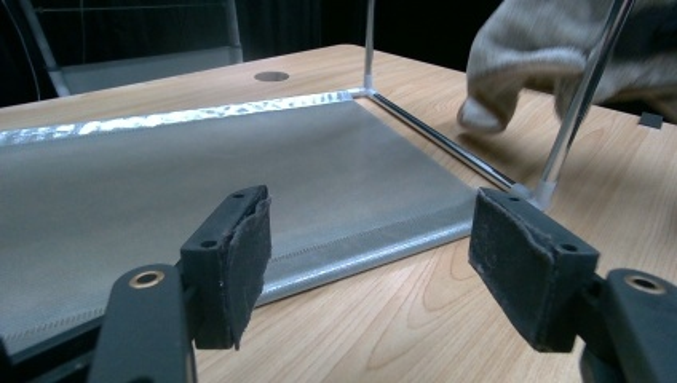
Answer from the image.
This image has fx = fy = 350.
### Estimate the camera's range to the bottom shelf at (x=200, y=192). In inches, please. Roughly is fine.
Around 10 inches.

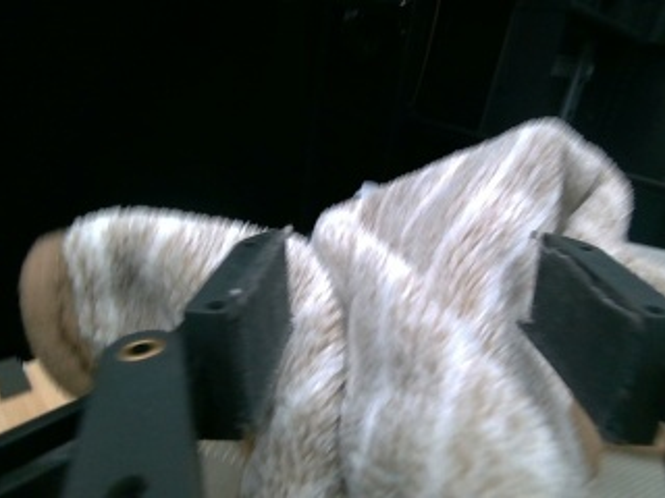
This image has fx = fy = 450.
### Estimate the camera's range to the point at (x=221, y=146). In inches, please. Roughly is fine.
Around 48 inches.

